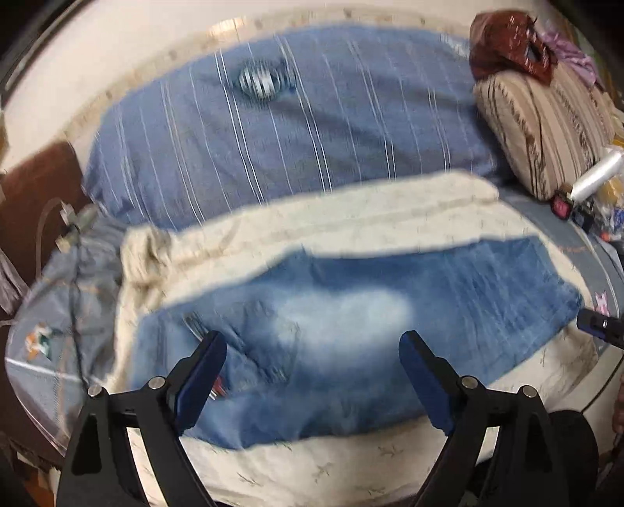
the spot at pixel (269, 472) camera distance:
168 mm.
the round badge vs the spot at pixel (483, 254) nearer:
The spot at pixel (483, 254).
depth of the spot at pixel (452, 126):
447 mm.
